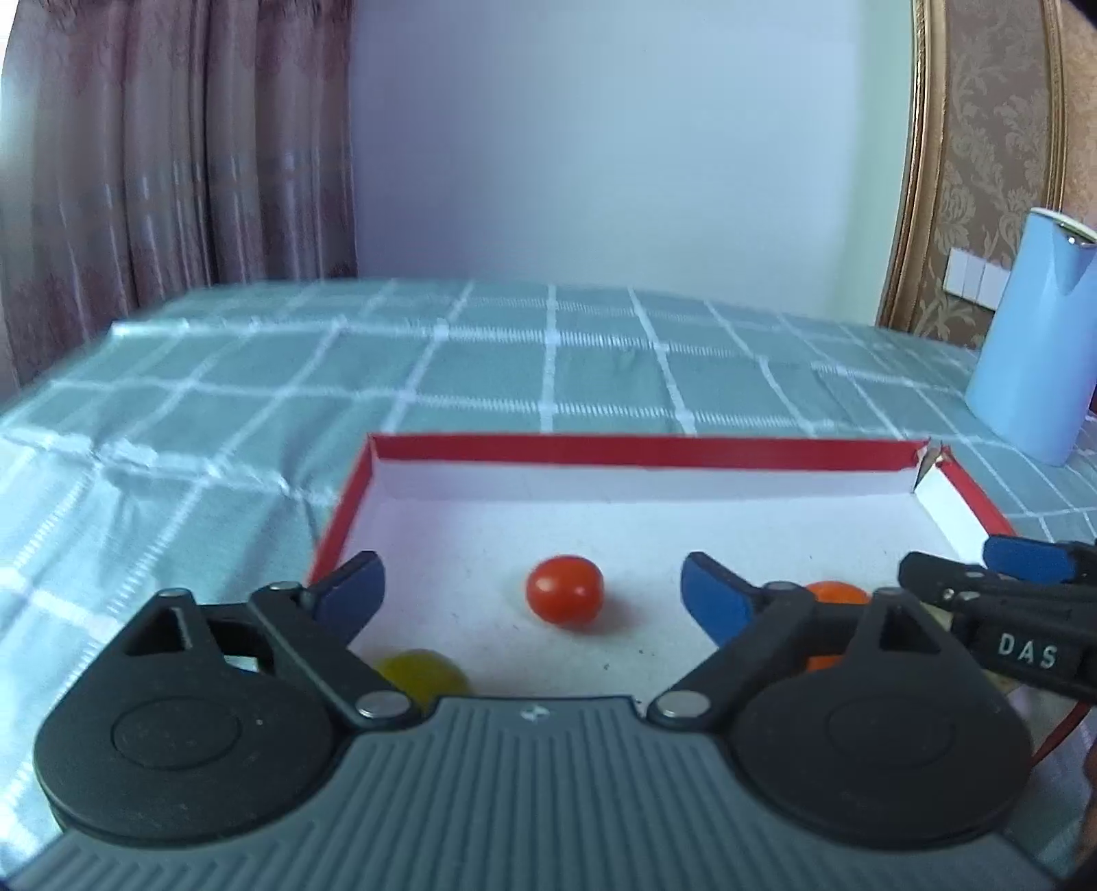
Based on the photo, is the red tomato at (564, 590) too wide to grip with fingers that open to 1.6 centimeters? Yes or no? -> yes
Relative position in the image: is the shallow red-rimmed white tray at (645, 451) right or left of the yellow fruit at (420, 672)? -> right
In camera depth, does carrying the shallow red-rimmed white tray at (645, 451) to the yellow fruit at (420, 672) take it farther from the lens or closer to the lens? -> closer
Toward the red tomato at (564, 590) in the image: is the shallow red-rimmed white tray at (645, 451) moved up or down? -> down
